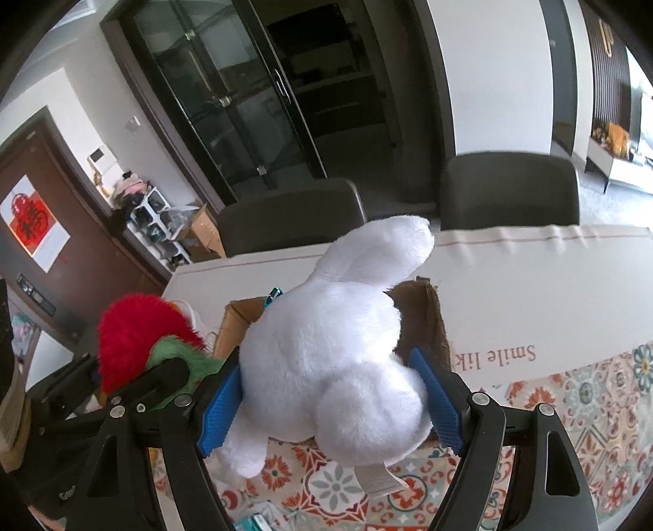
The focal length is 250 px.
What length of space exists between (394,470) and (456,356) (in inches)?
6.90

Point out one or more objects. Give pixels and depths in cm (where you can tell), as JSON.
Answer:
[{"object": "open cardboard box", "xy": [425, 323]}, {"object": "white plush rabbit", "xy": [335, 347], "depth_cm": 8.5}, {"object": "patterned cloth", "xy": [592, 400]}]

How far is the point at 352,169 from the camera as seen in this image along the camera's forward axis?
6.999 ft

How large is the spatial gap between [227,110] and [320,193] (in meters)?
1.13

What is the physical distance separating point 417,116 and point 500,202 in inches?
39.50

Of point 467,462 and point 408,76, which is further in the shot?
point 408,76

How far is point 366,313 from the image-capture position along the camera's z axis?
94 millimetres

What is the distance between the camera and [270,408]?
0.09 metres

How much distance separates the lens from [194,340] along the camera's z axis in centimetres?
13.1

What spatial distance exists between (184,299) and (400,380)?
2.129ft

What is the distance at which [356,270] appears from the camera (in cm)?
10.5

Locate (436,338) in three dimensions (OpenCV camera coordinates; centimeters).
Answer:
(9.8, 5.3, 21.4)

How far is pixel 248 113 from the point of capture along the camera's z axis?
1.09 meters

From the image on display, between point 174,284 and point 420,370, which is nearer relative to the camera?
point 420,370

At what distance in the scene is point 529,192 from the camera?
1.266 ft

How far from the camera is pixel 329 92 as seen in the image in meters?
2.29

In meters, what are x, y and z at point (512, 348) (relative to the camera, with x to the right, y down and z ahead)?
(0.259, 0.095, 0.280)
